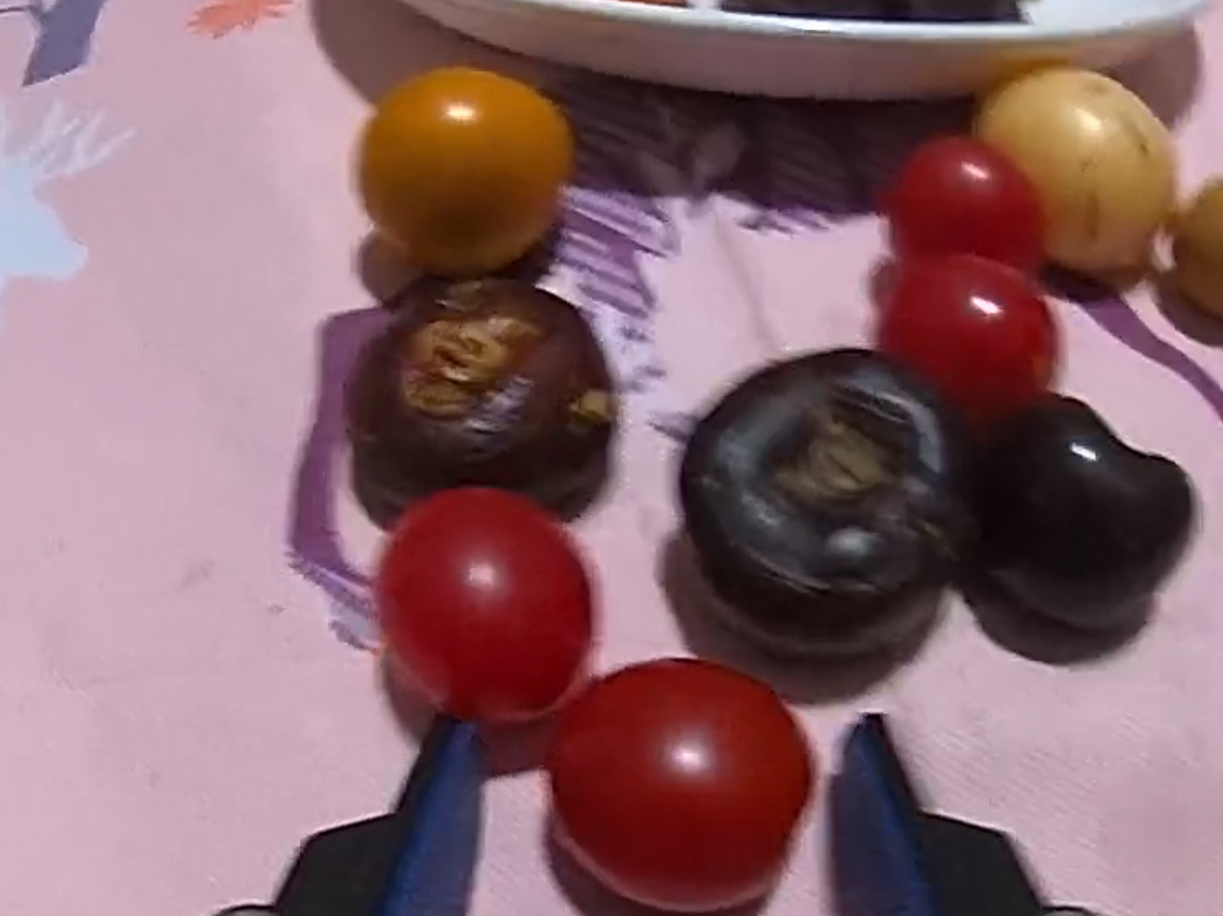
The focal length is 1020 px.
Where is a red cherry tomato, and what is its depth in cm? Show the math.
Position in the image: (681, 787)
Opposite edges: (551, 734), (797, 832)
Span in the image = √((797 − 551)² + (832 − 734)²) = 265 px
True span ≈ 2.9 cm
Depth = focal length × true span ÷ span in the image = 1020 × 2.9 ÷ 265 = 11.2 cm
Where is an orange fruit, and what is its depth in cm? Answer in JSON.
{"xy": [466, 169], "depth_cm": 16.3}
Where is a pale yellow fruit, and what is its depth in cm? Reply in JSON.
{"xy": [1079, 166], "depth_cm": 16.7}
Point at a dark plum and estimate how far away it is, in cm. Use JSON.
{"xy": [1087, 506], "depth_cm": 12.6}
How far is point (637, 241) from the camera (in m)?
0.191
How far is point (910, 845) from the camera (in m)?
0.092
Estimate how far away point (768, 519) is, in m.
0.129
